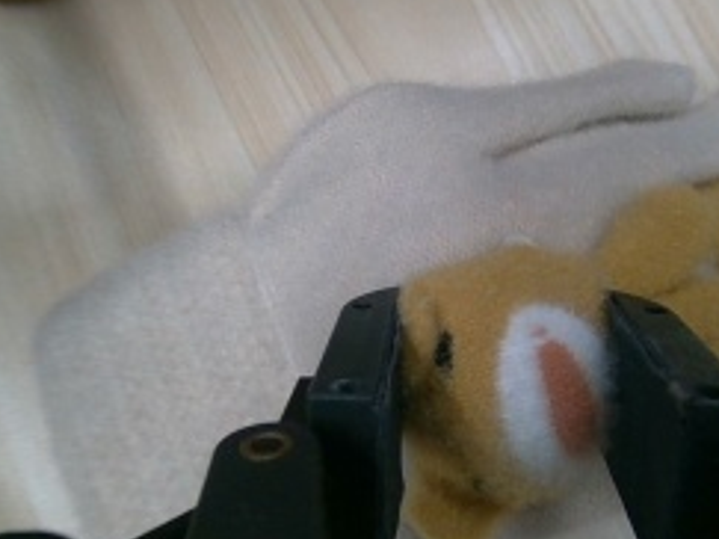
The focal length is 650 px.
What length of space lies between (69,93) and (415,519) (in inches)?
5.97

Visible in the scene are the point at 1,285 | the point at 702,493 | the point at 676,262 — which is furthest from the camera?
the point at 1,285

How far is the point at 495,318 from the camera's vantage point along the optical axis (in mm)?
78

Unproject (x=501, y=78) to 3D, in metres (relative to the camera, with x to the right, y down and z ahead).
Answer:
(0.040, -0.053, 0.176)

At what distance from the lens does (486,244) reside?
0.09m

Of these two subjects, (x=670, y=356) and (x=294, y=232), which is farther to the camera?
(x=294, y=232)

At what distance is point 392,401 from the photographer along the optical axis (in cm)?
7.6

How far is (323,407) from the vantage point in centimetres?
6.9

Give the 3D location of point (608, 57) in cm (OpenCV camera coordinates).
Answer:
(7.0, -6.0, 17.6)

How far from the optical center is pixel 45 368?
0.375 ft

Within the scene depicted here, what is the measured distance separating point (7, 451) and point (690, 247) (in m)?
0.16

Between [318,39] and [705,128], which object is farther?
[318,39]

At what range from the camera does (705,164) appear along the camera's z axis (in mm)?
106

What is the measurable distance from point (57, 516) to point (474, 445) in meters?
0.12

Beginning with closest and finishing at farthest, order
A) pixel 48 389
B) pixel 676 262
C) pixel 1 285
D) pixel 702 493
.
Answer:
pixel 702 493 < pixel 676 262 < pixel 48 389 < pixel 1 285

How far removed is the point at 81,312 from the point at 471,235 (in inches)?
2.64

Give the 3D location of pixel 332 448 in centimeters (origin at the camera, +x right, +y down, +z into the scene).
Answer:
(-0.3, 1.9, 7.0)

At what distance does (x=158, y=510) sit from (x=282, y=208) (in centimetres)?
5.2

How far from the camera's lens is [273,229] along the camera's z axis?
0.10 meters

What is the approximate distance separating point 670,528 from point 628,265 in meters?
0.04

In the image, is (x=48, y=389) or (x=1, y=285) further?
(x=1, y=285)

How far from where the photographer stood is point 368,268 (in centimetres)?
9.6

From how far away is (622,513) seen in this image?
145mm
